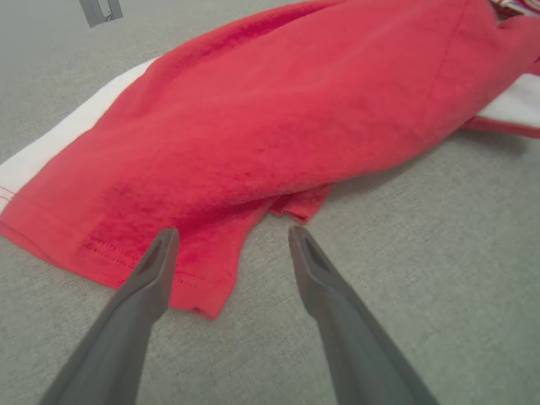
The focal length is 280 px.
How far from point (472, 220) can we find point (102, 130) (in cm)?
22.9

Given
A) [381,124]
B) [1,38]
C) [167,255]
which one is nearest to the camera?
[167,255]

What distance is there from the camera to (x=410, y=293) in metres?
0.148

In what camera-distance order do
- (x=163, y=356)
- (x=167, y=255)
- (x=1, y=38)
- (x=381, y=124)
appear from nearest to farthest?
1. (x=167, y=255)
2. (x=163, y=356)
3. (x=381, y=124)
4. (x=1, y=38)

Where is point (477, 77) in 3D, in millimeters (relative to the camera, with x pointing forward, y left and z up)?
(152, -106, 64)

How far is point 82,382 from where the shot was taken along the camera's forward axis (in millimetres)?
47

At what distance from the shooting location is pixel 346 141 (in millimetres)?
138

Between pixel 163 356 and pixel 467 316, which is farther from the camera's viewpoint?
pixel 467 316

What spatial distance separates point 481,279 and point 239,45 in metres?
0.206

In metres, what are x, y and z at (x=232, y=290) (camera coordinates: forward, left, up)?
(0.133, 0.019, -0.043)

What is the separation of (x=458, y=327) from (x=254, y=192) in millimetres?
123

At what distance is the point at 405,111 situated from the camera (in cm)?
14.3

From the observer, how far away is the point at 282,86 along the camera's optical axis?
0.157 meters

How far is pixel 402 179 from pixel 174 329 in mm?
158

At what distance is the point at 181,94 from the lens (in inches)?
6.73

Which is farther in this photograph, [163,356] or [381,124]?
[381,124]

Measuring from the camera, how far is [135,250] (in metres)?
0.128

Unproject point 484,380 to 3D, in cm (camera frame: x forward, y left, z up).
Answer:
(13.3, -10.2, -8.4)

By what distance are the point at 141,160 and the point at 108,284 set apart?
62mm

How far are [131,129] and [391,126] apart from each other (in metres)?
0.138

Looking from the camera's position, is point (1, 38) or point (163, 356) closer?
point (163, 356)

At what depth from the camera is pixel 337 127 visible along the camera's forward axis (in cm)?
13.6

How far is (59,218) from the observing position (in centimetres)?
12.7
